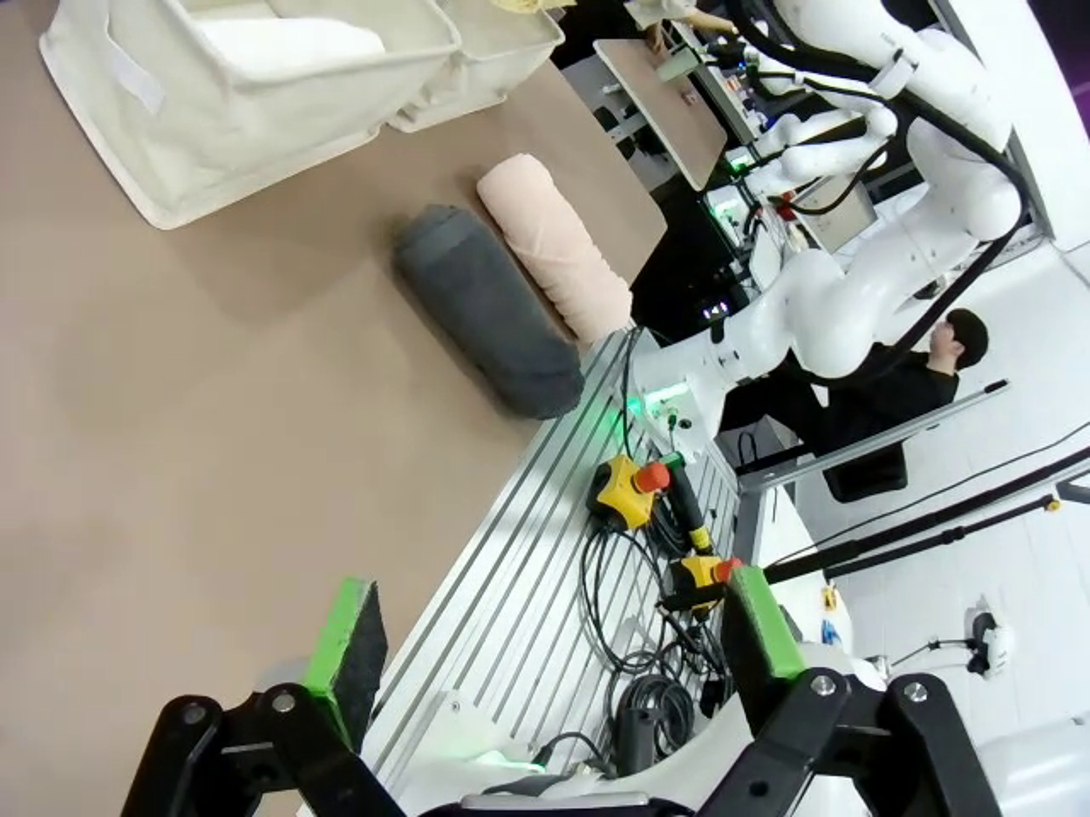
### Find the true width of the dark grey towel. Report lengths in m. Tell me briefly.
My estimate is 0.076 m.

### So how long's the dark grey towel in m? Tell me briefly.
0.206 m end to end.

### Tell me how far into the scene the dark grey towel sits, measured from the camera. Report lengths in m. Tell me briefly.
0.477 m or so.

